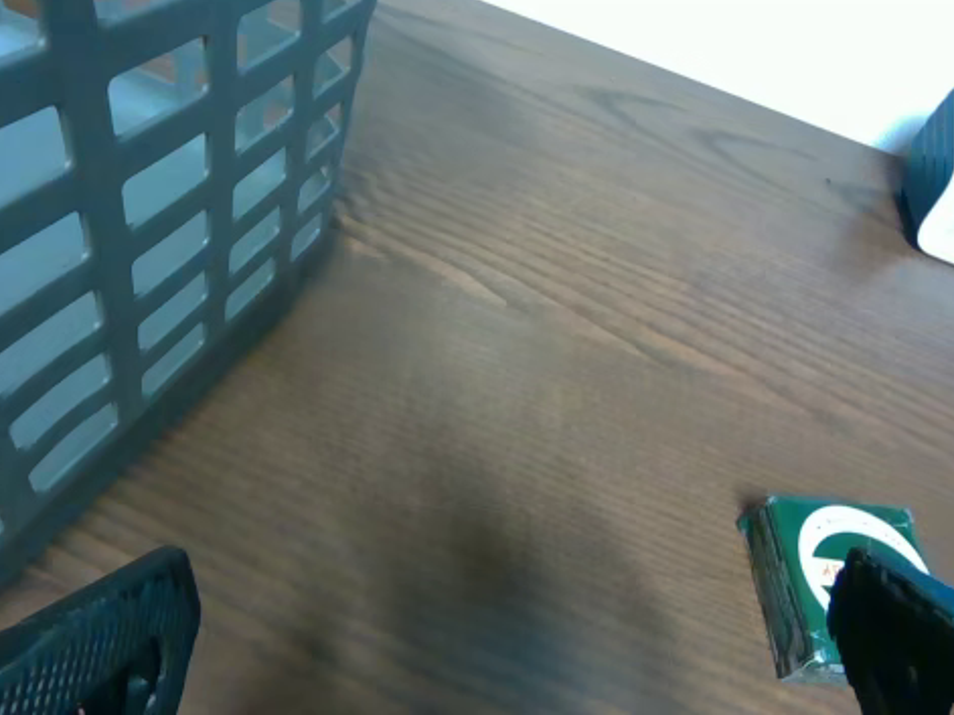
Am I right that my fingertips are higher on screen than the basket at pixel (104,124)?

No.

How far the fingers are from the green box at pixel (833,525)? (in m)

Approx. 0.200 meters.

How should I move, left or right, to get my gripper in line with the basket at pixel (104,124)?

Left.

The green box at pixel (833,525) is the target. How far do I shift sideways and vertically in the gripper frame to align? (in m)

Right: 0.123 meters, down: 0.097 meters.

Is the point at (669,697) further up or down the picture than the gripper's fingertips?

Down.

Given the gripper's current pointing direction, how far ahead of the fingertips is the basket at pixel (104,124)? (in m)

Approx. 0.054 meters.

